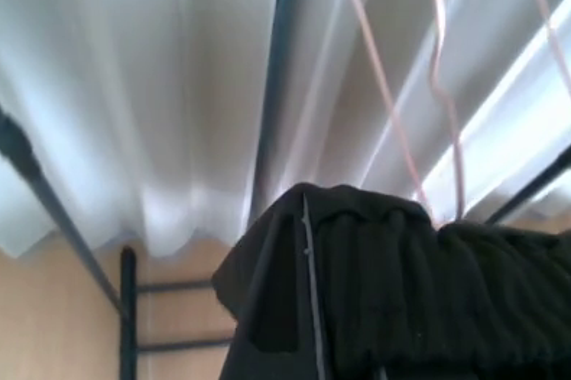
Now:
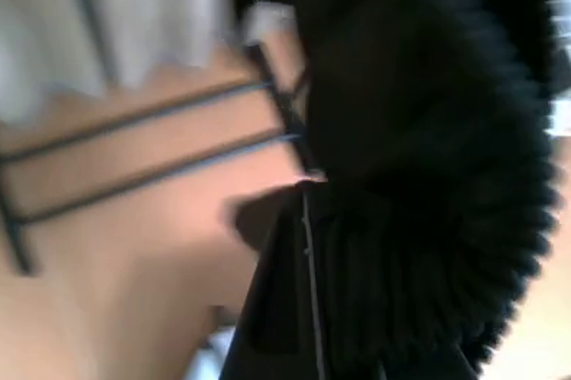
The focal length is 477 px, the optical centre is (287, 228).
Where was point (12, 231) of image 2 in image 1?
[131, 357]
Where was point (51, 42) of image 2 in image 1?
[217, 205]
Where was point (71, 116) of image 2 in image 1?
[209, 262]
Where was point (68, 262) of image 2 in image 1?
out of view
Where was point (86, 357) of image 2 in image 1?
out of view
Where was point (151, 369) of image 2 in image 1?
out of view
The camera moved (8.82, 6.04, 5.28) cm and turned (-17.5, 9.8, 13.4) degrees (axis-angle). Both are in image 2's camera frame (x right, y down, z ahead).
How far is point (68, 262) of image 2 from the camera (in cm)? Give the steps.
Same point in image 1: out of view, so can't triangulate
Depth by eye ≈ 111.6 cm
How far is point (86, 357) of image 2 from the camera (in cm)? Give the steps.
Same point in image 1: out of view, so can't triangulate
Depth by eye ≈ 106.7 cm
